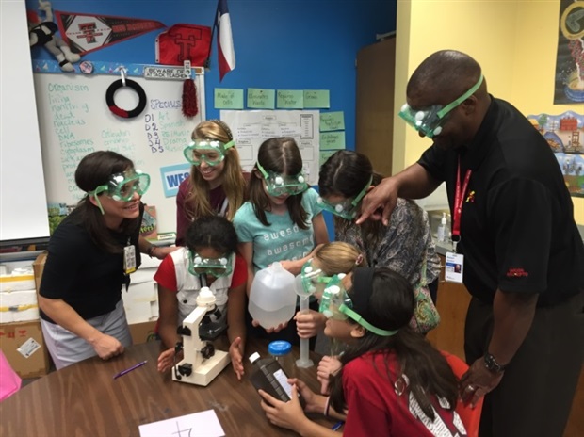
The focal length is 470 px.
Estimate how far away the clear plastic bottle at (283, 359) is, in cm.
169.2
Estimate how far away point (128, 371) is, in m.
1.677
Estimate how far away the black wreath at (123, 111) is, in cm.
355.9
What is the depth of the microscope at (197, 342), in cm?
159.0
